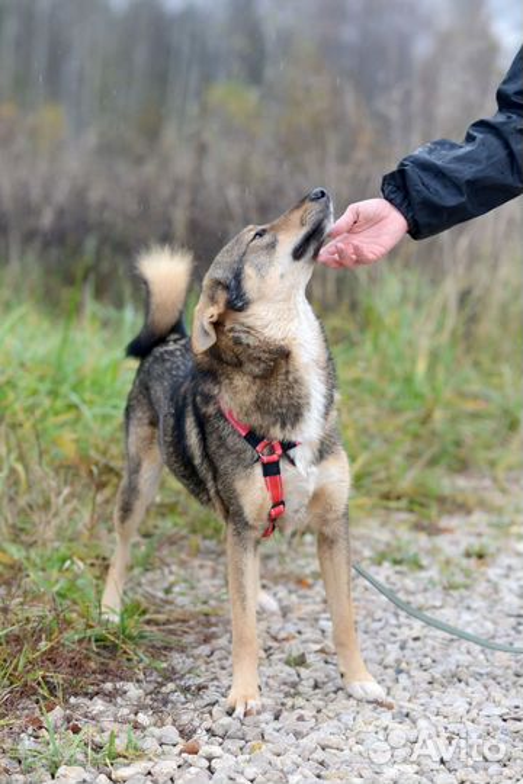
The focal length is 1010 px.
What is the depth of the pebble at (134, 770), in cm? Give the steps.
Opposite edges: (111, 776), (151, 766)
Real span ≈ 11.6 cm
Apparent span = √((151 − 111)² + (776 − 766)²) = 41 px
Depth = focal length × real span / apparent span = 1010 × 11.6 / 41 = 285.8 cm
